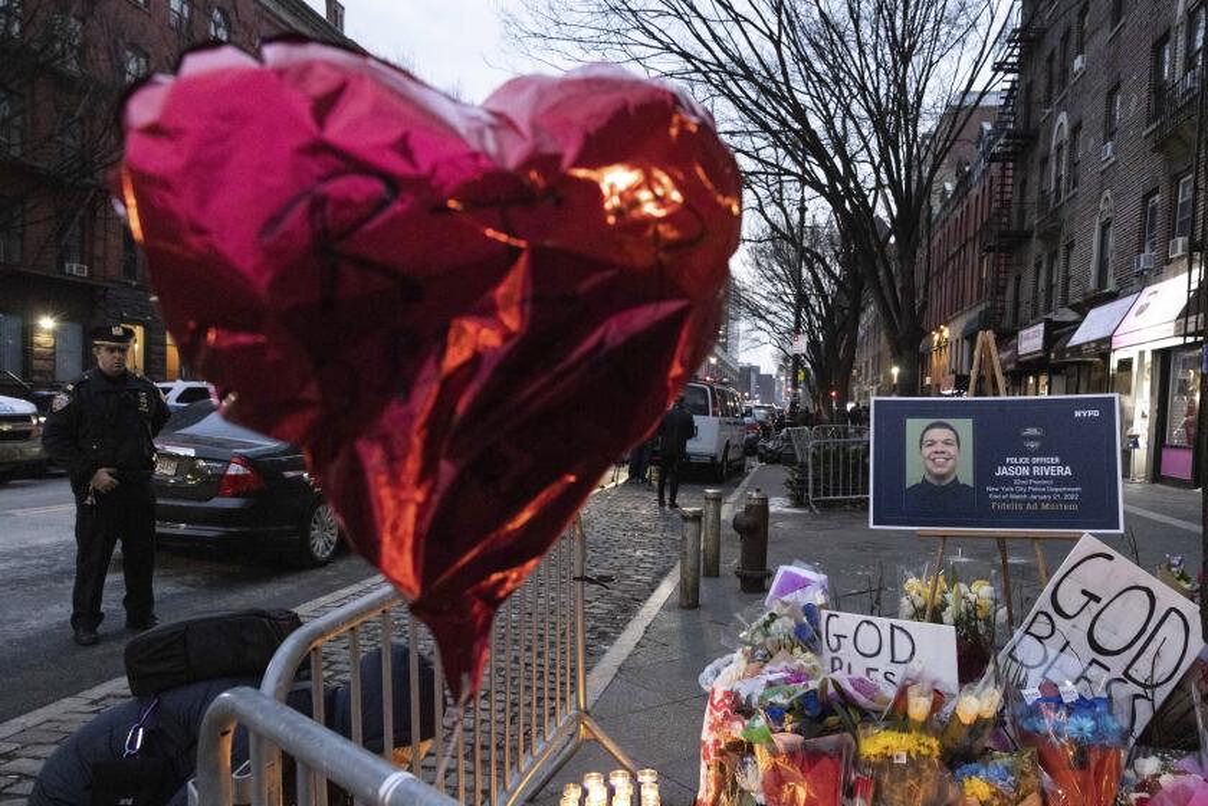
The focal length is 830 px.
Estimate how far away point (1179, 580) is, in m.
3.499
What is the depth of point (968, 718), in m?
2.271
